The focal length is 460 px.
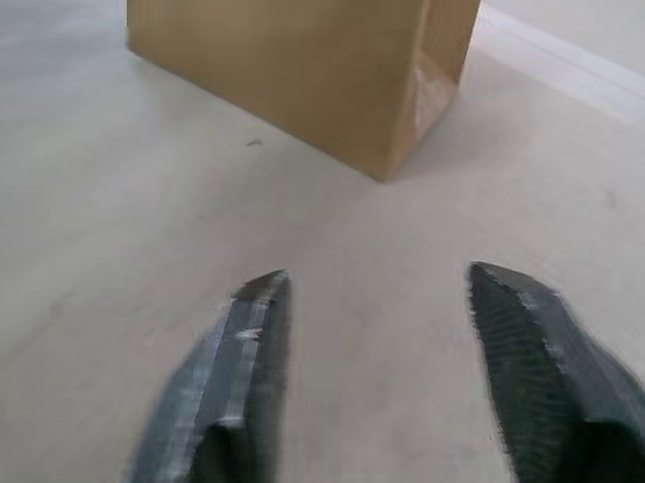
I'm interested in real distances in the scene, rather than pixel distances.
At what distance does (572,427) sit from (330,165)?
17.4cm

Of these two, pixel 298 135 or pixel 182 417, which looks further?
pixel 298 135

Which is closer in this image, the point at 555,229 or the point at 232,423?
the point at 232,423

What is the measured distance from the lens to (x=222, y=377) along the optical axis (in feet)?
0.214

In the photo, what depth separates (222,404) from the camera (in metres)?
0.062

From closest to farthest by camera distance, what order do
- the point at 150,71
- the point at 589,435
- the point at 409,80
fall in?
the point at 589,435, the point at 409,80, the point at 150,71

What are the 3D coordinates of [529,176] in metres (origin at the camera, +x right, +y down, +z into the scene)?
(0.102, -0.032, 0.222)

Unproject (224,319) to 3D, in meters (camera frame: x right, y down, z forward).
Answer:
(-0.016, 0.013, 0.076)

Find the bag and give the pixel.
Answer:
(307,35)

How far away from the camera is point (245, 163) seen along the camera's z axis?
22.0cm

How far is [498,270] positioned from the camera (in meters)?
0.094

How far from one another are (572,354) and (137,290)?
145 mm

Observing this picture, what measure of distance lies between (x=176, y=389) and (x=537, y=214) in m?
0.186

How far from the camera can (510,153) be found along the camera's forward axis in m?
0.233

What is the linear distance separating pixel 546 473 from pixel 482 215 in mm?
150

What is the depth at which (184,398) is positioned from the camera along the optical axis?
0.064m

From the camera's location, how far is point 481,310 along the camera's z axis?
9.4 cm

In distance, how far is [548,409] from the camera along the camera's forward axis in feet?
0.214
